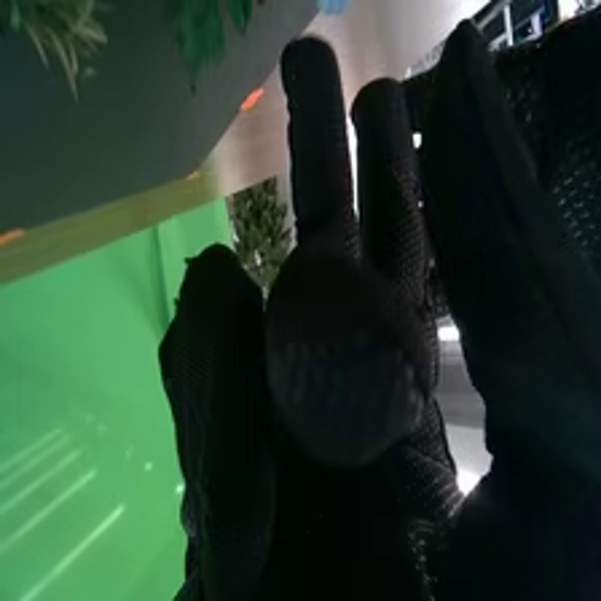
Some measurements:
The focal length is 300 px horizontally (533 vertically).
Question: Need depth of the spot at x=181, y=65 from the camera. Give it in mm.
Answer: Depth: 141 mm.

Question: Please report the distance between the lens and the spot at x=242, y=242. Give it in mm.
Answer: 2767 mm.

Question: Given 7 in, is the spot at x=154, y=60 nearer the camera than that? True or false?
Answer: true

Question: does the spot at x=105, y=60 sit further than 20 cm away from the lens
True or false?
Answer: false

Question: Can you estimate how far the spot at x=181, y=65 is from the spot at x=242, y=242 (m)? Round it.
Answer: Just about 2.68 m.

